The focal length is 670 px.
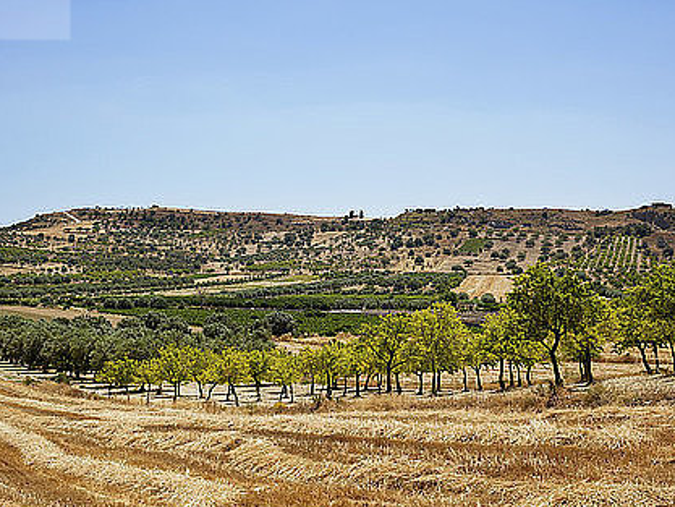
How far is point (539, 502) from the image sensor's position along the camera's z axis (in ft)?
59.4

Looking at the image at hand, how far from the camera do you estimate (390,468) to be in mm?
22492

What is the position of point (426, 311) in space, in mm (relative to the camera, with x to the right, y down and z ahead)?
(8401, 5544, 63725)

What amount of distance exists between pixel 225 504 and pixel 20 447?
46.7ft

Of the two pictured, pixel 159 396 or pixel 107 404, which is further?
pixel 159 396

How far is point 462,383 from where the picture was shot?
247 feet

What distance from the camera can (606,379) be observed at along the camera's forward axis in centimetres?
5023

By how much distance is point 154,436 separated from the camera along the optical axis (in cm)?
2991

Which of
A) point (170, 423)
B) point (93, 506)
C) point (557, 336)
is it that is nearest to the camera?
point (93, 506)

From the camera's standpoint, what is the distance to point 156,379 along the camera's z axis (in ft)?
221

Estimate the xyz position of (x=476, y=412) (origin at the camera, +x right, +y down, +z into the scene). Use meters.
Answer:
(6.37, 7.30, 31.02)

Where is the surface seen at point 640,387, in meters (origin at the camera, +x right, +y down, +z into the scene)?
(16.24, 7.23, 36.62)

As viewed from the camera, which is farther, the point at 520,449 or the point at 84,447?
the point at 84,447

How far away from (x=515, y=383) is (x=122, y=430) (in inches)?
1893

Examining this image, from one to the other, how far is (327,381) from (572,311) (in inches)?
1054

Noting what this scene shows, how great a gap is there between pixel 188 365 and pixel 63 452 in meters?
40.2

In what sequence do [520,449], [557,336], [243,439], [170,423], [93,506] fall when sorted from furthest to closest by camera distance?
[557,336] > [170,423] > [243,439] > [520,449] > [93,506]

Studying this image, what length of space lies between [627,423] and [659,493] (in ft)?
26.6

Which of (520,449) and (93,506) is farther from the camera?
(520,449)

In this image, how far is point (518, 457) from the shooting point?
22523mm

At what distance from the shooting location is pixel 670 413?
26261 millimetres

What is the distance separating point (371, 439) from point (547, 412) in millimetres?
8205

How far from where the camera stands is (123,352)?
255ft
